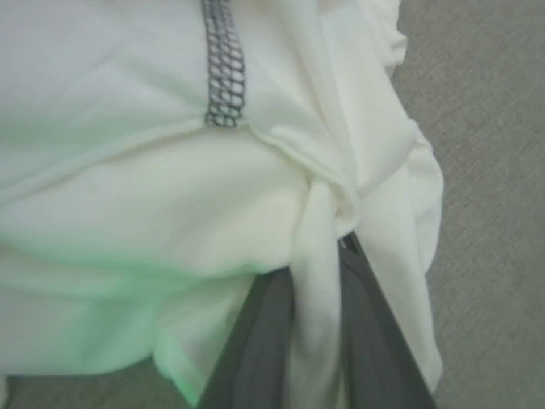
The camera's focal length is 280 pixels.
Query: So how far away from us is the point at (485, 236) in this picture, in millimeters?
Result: Roughly 124 mm.
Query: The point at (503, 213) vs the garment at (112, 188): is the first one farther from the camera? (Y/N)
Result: Y
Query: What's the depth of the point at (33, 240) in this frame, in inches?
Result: Estimated at 3.3 in.
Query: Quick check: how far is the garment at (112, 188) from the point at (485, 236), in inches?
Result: 6.1 in
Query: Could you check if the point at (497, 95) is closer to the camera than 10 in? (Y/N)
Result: Y
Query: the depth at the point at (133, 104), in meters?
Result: Roughly 0.081 m from the viewpoint.
